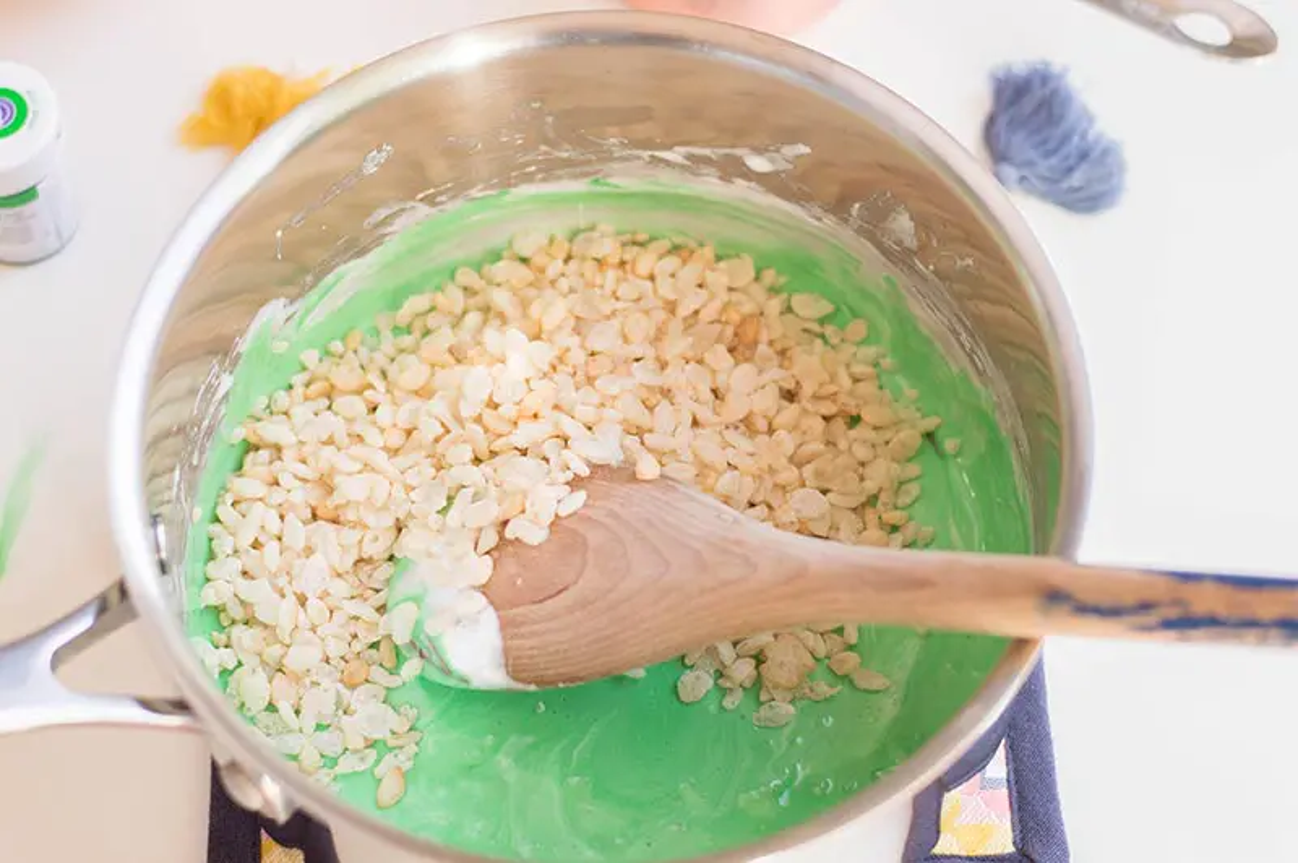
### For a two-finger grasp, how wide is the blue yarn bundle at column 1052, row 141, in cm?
2.7

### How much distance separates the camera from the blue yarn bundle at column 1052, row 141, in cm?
51.2

